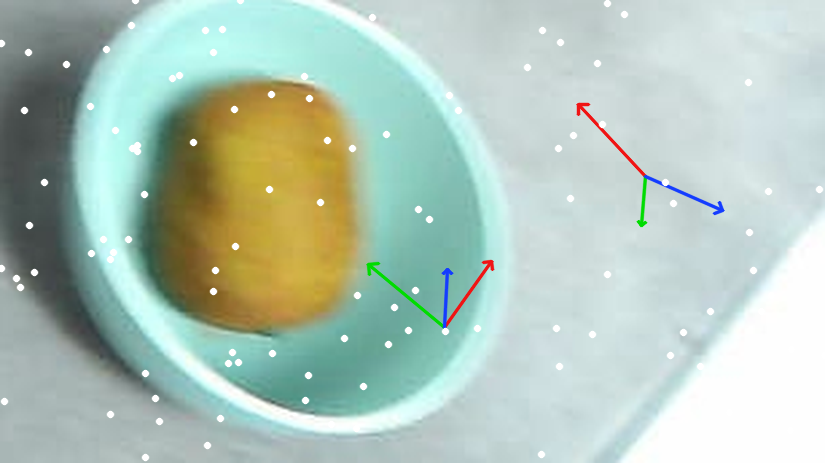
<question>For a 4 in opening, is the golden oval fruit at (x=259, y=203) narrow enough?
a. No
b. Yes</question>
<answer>b</answer>
